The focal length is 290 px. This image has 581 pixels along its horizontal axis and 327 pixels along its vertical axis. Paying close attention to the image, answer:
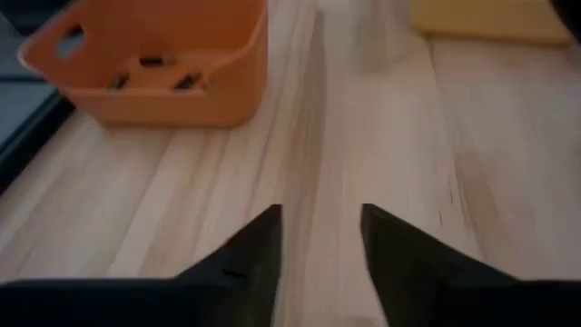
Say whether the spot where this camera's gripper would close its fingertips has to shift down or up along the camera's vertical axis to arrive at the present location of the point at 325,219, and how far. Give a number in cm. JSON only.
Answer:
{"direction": "down", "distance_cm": 2.0}

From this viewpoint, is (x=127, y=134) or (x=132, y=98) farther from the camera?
(x=127, y=134)

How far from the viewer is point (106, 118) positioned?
0.288 metres

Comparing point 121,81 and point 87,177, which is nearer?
point 87,177

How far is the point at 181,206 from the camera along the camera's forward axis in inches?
9.23

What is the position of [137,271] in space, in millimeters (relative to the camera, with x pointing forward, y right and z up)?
(205, -109, -74)

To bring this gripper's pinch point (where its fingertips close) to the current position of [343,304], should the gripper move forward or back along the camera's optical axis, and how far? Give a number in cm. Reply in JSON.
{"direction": "forward", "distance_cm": 7.3}

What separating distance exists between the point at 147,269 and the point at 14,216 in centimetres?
13.5

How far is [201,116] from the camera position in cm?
26.9

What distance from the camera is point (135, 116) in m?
0.282

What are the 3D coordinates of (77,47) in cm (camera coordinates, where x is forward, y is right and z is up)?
(30.1, -22.2, 12.3)

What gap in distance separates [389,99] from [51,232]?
1.042 feet

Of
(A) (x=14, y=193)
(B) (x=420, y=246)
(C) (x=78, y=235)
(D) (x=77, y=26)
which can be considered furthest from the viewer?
(D) (x=77, y=26)

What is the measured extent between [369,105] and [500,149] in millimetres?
119

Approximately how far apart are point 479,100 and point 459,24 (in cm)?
10.8

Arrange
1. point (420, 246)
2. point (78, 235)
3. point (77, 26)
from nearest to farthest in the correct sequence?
point (420, 246), point (78, 235), point (77, 26)

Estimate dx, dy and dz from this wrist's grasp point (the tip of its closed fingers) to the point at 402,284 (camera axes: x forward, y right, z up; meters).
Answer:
(-0.035, 0.018, -0.011)

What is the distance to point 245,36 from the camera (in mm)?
322

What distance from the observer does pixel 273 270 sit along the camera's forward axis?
87 millimetres

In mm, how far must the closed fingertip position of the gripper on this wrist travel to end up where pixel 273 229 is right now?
29

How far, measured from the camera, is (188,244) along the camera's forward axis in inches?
8.44

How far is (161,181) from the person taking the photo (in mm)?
251

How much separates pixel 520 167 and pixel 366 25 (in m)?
0.252

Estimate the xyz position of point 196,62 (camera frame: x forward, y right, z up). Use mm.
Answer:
(354, -116, 126)

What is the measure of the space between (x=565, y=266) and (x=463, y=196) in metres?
0.070

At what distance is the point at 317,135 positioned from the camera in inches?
10.65
